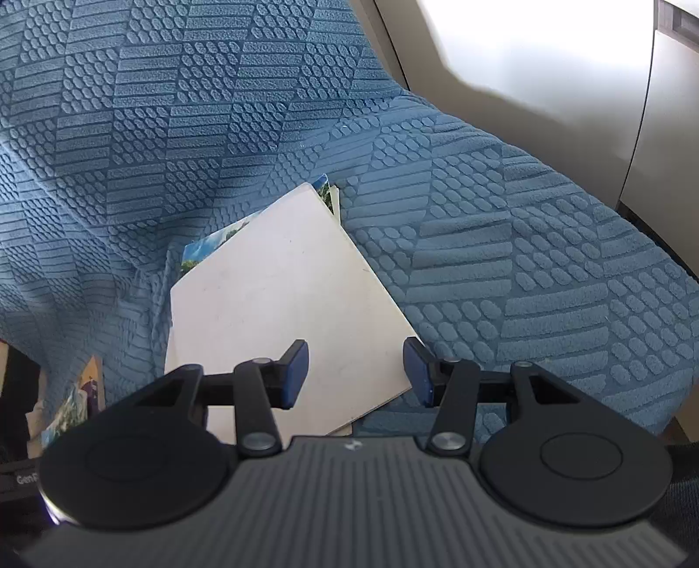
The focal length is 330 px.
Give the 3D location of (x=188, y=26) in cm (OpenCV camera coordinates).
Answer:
(-15.2, -22.7, 19.7)

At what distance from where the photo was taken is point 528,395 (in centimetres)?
7.0

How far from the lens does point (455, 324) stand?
0.542ft

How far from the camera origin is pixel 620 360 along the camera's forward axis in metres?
0.119

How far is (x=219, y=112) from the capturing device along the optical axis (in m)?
0.264

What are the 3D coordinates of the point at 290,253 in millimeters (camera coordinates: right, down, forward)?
(-47, -18, 226)

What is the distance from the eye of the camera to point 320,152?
295 mm

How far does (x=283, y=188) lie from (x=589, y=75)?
313 mm

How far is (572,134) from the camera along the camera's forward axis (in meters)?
0.262

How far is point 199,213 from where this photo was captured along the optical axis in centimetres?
31.9

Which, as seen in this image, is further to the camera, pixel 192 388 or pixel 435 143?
pixel 435 143

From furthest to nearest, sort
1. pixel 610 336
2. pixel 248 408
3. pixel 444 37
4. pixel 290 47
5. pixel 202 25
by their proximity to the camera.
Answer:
pixel 444 37 → pixel 290 47 → pixel 202 25 → pixel 610 336 → pixel 248 408

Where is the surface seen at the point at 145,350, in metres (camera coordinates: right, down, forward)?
(-0.205, 0.069, 0.263)

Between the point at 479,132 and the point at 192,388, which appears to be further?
the point at 479,132

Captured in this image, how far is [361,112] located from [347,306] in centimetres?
23.2

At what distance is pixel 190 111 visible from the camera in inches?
9.88

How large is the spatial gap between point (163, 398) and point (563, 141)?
0.392 m

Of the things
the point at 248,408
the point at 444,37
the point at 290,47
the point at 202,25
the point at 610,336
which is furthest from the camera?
the point at 444,37

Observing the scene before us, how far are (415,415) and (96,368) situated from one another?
347 mm

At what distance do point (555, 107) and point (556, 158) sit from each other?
6.5 cm

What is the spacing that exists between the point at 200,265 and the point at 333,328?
15.2cm

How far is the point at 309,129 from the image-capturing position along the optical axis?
1.021ft

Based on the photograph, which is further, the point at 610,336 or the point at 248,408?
the point at 610,336
